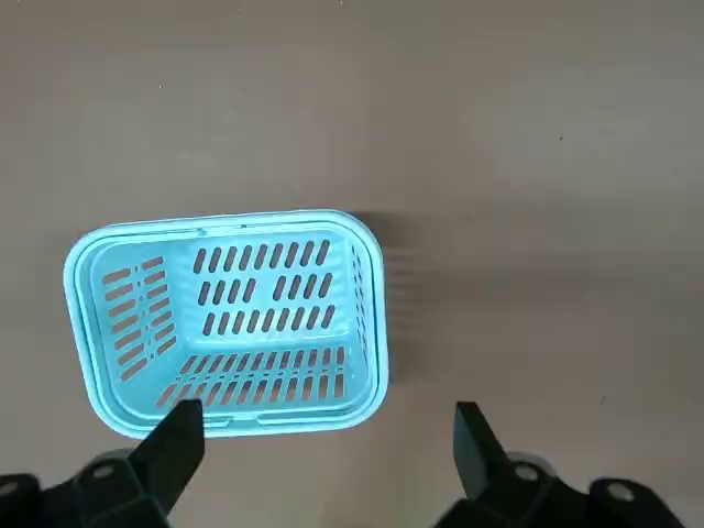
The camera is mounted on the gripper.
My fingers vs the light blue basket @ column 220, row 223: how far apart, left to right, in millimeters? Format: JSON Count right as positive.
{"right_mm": -127}
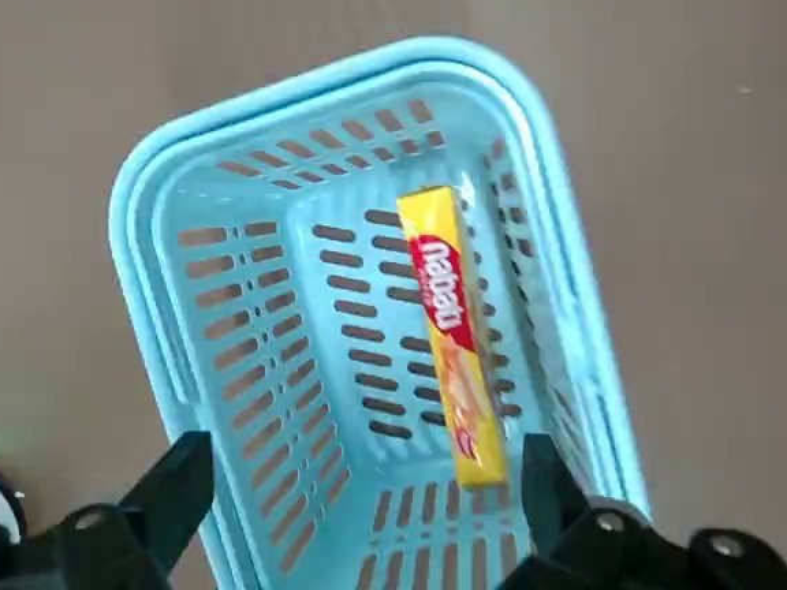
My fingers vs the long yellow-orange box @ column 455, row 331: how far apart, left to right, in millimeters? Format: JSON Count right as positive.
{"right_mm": 42}
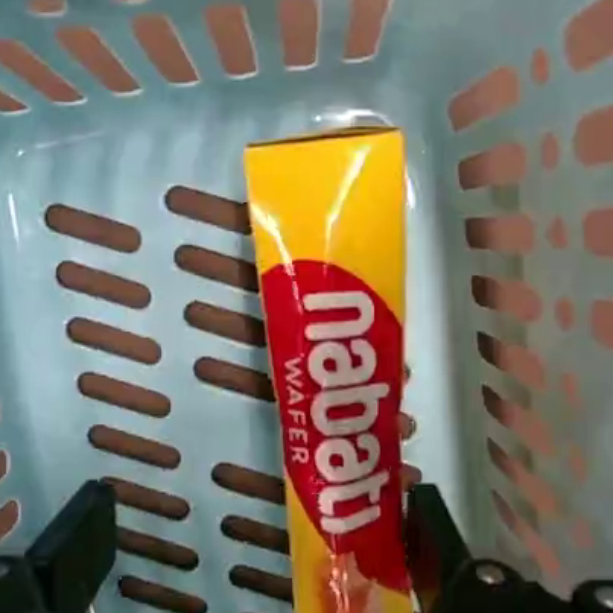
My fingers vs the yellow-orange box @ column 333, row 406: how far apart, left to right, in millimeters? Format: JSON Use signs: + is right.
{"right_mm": 18}
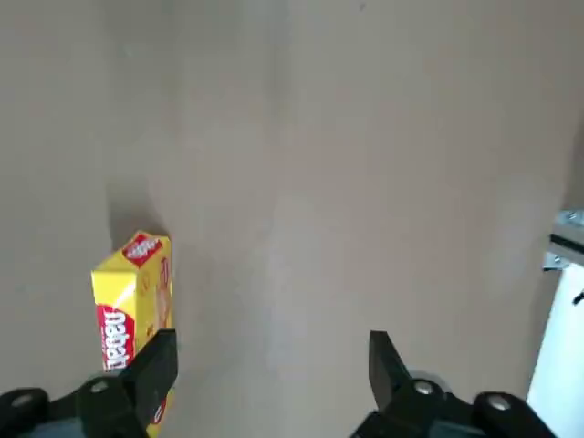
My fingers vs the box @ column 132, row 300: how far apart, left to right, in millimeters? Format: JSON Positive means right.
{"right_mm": -126}
